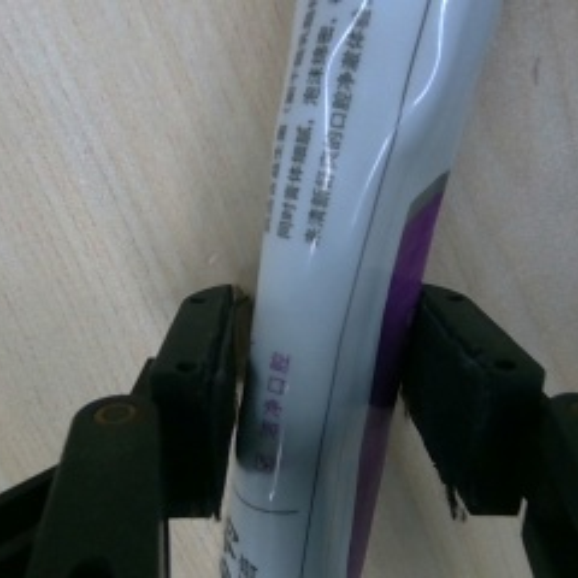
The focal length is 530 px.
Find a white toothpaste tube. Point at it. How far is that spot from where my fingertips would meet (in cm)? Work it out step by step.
Where the fingertips would meet: pixel (324, 324), depth ≈ 11.4 cm
White toothpaste tube: pixel (386, 54), depth ≈ 6.5 cm
Forward = object depth - fingertip depth = 6.5 - 11.4 = -4.9 cm
Right of the fingertips ≈ 0.4 cm
Down from the fingertips ≈ -3.7 cm
Straight-line distance = sqrt(forward^2 + right^2 + down^2) = sqrt((-4.9)^2 + 0.4^2 + (-3.7)^2) = 6.2 cm
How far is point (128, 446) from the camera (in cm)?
6.0
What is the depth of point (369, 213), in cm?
7.0
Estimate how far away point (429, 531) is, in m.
0.120
